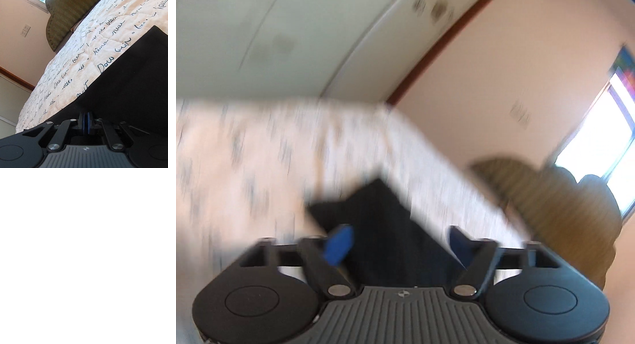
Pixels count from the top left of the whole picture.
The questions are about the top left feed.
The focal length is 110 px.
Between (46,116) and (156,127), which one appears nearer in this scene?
(156,127)

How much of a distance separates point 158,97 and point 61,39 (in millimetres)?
1423

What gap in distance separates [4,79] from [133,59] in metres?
1.870

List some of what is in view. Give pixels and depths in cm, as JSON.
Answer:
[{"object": "socket", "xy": [26, 29], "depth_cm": 121.1}, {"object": "olive padded headboard", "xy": [67, 16], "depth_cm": 116.0}]

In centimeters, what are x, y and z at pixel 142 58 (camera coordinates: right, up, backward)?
(6.8, 3.1, -11.1)

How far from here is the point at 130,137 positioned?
0.196 ft

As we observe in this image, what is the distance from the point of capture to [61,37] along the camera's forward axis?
1316 mm

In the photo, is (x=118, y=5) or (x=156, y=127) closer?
(x=156, y=127)

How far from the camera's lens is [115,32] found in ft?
0.634

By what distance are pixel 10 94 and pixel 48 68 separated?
110.4 cm

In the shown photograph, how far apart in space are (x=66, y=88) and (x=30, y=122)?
307 mm

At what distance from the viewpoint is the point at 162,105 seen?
81 mm

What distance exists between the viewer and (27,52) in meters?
1.402

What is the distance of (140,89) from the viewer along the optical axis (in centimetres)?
10.5

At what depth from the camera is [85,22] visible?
49.5 cm

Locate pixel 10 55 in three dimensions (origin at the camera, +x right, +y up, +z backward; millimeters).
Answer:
(-1152, 459, -1375)

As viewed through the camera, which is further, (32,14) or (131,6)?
(32,14)

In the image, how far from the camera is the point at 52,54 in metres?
1.469
